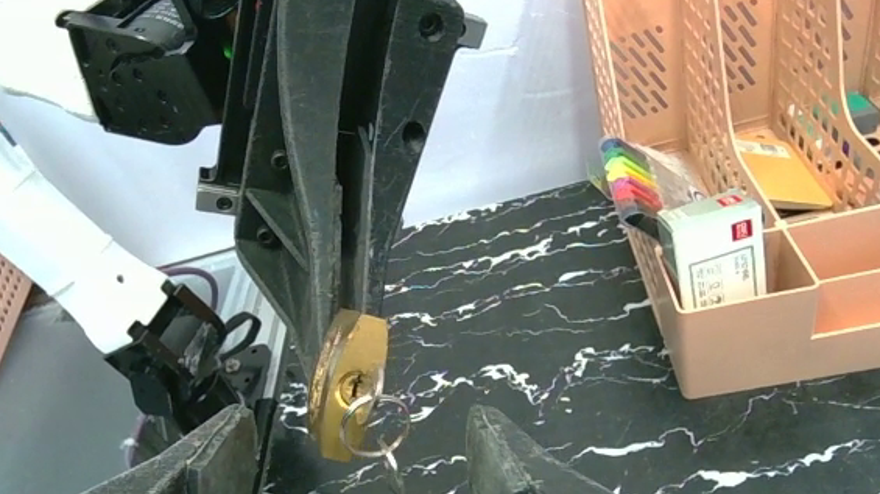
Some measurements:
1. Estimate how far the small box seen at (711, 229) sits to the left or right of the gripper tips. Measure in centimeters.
right 21.0
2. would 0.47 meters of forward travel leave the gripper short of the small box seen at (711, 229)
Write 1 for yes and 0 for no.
0
